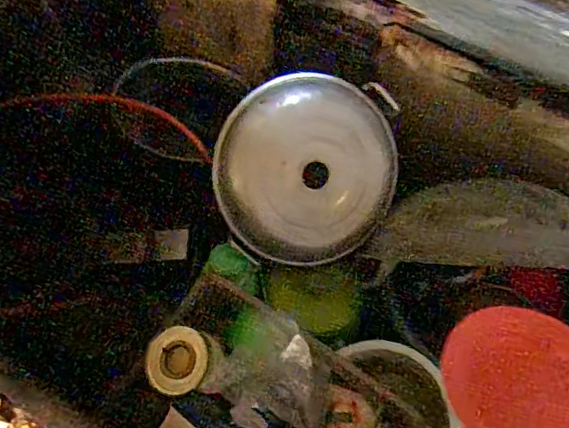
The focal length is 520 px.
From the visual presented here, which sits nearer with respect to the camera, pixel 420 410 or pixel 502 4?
pixel 420 410

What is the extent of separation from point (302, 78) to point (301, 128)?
9.6cm

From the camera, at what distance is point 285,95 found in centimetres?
97.6

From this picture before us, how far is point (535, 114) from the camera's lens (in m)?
1.013

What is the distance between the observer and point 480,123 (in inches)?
41.83

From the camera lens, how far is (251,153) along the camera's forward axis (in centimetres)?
97.3

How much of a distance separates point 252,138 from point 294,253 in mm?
236

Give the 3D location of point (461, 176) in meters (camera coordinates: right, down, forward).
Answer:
(0.360, -0.075, 1.050)

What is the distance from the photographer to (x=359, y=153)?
1002 millimetres

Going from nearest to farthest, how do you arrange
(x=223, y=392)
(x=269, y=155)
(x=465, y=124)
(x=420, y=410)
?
1. (x=223, y=392)
2. (x=420, y=410)
3. (x=269, y=155)
4. (x=465, y=124)

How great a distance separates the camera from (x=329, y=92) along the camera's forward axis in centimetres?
98.7

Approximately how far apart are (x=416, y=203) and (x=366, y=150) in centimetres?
15.3

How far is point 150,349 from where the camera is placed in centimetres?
76.9

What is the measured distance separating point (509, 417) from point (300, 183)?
54.4cm

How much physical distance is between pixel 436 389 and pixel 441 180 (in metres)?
0.410

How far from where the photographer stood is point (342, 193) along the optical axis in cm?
100.2

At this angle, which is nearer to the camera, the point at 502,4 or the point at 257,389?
the point at 257,389

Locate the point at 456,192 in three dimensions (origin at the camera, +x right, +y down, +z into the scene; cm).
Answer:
(34.8, -4.4, 104.4)

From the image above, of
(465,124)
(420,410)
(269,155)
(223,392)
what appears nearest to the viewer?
(223,392)

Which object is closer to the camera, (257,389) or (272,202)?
(257,389)

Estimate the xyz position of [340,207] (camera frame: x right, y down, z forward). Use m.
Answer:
(0.109, -0.013, 1.008)

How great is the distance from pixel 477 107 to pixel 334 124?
0.314 meters

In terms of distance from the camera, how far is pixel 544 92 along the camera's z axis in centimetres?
99.8
